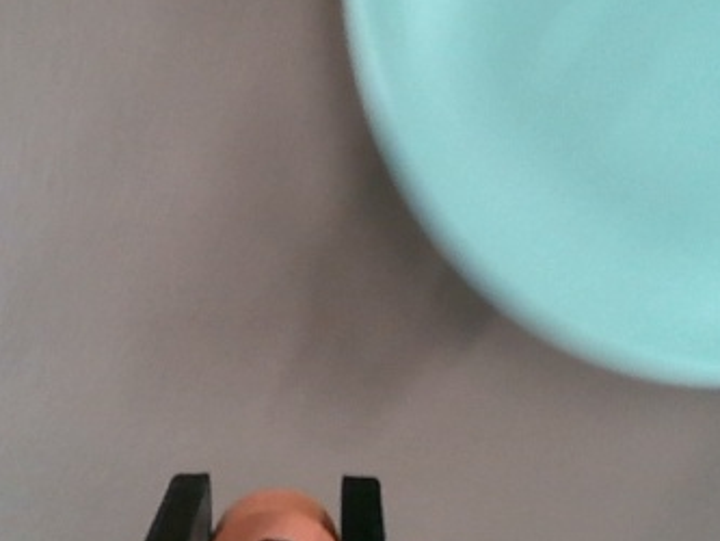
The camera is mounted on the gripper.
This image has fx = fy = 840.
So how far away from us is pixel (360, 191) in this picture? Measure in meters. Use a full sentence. Pixel (360, 191) is at a depth of 0.202 m.
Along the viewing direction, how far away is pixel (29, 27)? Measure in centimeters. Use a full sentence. From where the picture was taken, pixel (29, 27) is about 18.2 cm away.
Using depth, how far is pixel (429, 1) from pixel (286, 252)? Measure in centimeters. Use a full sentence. The direct distance between pixel (429, 1) and pixel (286, 252) works out to 6.8 cm.
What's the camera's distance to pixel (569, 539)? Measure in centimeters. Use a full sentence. The range from the camera to pixel (569, 539) is 23.7 cm.
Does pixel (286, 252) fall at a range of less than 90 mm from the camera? No.
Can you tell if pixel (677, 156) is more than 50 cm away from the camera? No.
